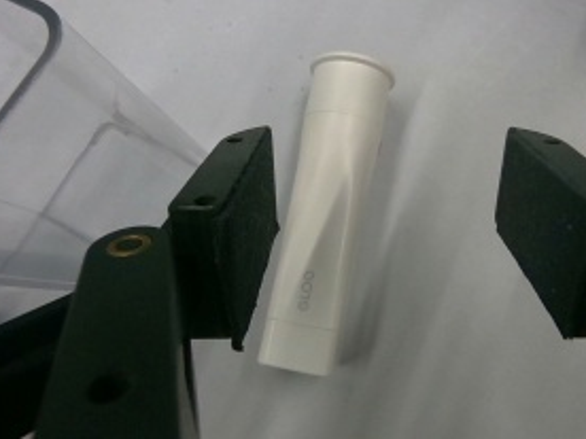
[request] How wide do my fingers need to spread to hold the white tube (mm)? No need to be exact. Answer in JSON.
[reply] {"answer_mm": 19}
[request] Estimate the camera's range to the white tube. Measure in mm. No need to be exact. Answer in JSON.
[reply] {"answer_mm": 126}
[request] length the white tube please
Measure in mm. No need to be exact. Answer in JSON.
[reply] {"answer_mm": 89}
